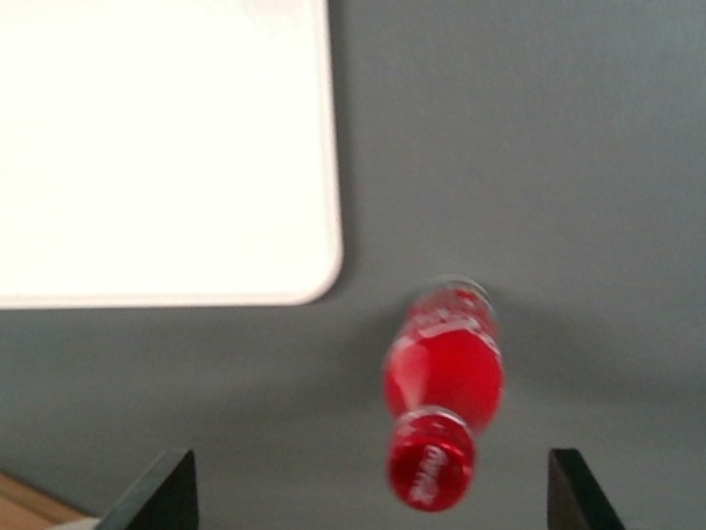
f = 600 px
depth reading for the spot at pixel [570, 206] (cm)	34
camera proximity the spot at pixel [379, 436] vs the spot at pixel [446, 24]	spot at pixel [446, 24]
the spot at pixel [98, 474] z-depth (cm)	42
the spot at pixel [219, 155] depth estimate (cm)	37
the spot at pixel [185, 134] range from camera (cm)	37
